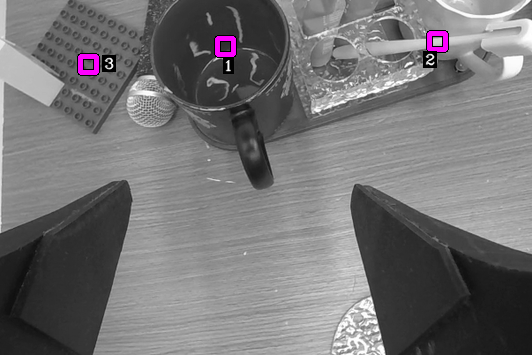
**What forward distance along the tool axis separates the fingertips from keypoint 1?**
22.7 centimeters more.

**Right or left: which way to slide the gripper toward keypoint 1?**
Keypoint 1? left.

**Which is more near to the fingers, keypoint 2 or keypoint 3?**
I'd say keypoint 2.

